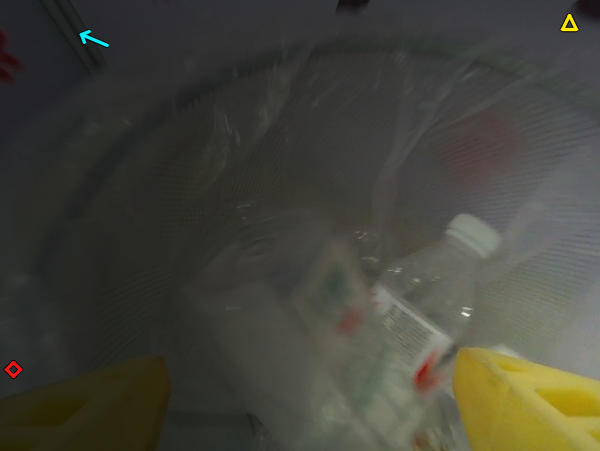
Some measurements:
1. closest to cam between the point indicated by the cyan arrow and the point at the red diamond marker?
The point at the red diamond marker.
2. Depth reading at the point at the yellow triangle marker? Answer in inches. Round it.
Approximately 10 inches.
